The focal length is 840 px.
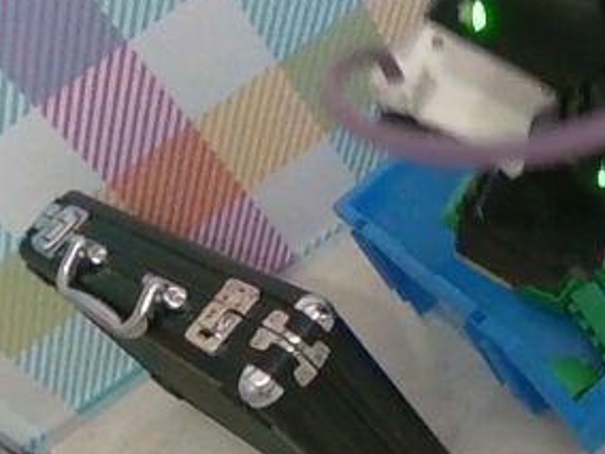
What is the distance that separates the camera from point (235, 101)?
0.707m

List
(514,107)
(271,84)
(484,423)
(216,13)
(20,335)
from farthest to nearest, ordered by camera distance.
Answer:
(20,335) → (271,84) → (216,13) → (484,423) → (514,107)

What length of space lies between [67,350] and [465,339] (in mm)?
375

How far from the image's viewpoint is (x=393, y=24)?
0.717m

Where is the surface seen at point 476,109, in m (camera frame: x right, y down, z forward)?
(0.074, -0.050, 0.352)

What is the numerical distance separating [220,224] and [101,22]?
0.213 metres

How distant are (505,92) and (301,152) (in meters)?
0.416

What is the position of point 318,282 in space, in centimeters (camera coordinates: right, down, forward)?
(1.5, 4.9, 75.3)

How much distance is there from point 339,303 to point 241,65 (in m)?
0.217

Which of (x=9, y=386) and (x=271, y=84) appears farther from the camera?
(x=9, y=386)

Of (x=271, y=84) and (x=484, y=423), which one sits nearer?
(x=484, y=423)

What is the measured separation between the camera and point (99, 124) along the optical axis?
2.228 ft

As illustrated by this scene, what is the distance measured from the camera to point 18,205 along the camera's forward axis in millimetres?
693

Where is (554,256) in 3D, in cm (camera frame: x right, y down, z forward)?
(11.1, 1.3, 36.3)

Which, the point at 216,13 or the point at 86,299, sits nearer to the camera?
the point at 86,299

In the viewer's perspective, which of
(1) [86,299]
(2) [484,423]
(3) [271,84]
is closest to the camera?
(1) [86,299]

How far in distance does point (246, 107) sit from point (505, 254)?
1.214ft

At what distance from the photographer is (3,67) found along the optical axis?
63.2cm

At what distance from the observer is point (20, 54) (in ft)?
2.069

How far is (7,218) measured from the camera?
0.696 meters

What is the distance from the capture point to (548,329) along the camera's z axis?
1.936 ft

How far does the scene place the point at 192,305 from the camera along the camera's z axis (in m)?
0.464

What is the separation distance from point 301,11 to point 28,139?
24.0 cm
